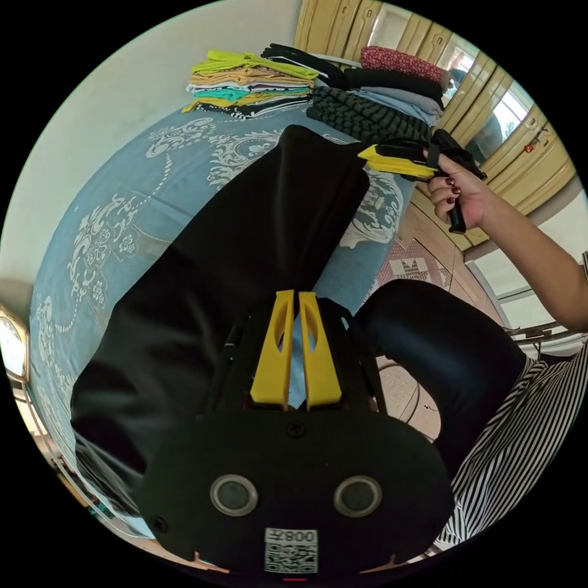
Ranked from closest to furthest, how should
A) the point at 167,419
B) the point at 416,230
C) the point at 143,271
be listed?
the point at 167,419
the point at 143,271
the point at 416,230

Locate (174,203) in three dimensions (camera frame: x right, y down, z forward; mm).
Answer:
(-272, -219, 297)

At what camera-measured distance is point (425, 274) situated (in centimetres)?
101.3

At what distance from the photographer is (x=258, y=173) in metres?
0.301

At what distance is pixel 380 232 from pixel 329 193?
5.36 inches

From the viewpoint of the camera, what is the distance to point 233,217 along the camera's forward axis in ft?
0.909

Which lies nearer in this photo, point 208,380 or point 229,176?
point 208,380

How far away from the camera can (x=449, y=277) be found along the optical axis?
1.125 metres

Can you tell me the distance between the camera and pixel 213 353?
0.779ft

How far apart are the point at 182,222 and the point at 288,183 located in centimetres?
22.9

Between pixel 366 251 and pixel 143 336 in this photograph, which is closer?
pixel 143 336

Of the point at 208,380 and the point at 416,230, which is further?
the point at 416,230

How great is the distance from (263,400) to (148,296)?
0.281 m

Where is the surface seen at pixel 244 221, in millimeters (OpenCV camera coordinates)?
(-89, -139, 278)

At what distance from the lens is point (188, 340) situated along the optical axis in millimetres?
233

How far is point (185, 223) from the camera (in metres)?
0.290

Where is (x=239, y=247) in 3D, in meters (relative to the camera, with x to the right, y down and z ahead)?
(-0.092, -0.088, 0.270)

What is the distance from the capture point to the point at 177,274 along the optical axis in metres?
0.245

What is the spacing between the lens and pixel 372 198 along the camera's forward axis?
1.120ft

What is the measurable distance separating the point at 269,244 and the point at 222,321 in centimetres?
14.4

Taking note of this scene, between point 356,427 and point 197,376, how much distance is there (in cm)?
25.7

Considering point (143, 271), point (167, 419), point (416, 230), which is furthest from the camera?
point (416, 230)

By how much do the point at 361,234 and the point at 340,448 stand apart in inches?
13.77
